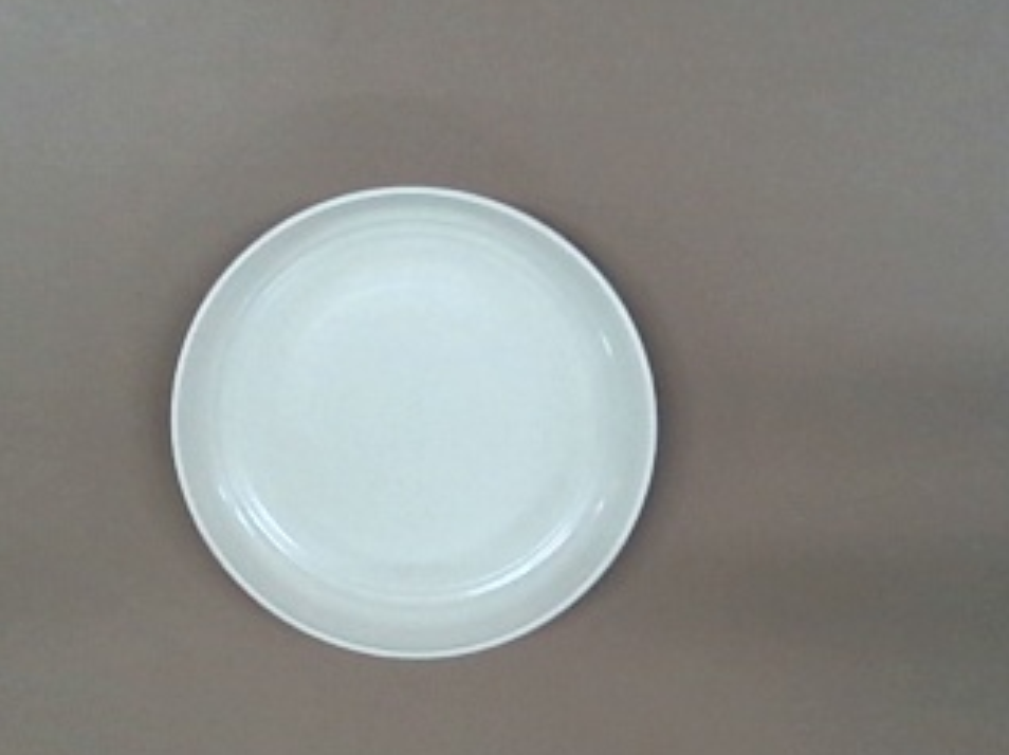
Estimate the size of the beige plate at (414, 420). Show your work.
Physical span: about 20.0 cm
Edge pixels: (169, 423), (658, 423)
Span in pixels = 658 - 169 = 489 px
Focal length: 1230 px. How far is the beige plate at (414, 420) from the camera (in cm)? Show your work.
Distance from the camera = focal length * physical span / span in pixels = 1230 * 20.0 / 489 = 50.3 cm
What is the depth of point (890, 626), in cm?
53.8
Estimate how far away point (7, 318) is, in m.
0.523
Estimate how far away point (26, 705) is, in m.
0.565
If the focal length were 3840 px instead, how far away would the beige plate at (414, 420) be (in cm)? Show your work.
Distance from the camera = focal length * physical span / span in pixels = 3840 * 20.0 / 489 = 157.1 cm
